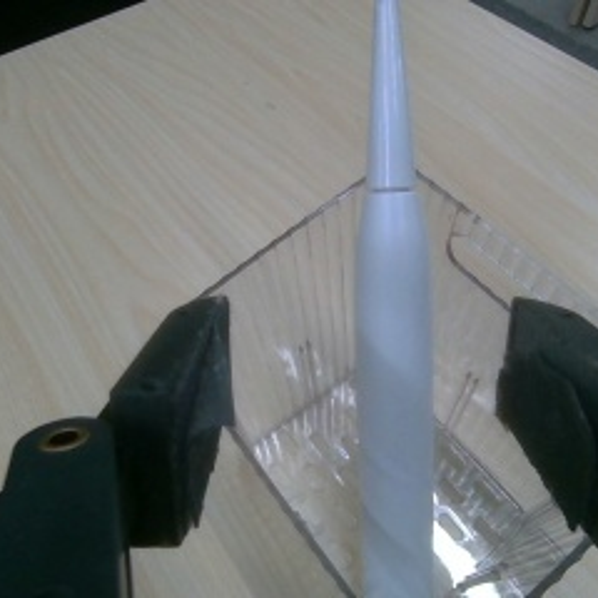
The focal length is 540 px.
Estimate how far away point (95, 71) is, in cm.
40.3
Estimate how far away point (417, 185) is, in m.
0.163
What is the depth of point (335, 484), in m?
0.230
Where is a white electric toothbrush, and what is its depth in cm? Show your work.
Pixel: (394, 292)
Endpoints: (355, 300), (429, 298)
Size in pixels = sqrt((429 - 355)**2 + (300 - 298)**2) = 74 px
Actual size ~ 2.1 cm
Depth = focal length * actual size / size in pixels = 540 * 2.1 / 74 = 15.3 cm
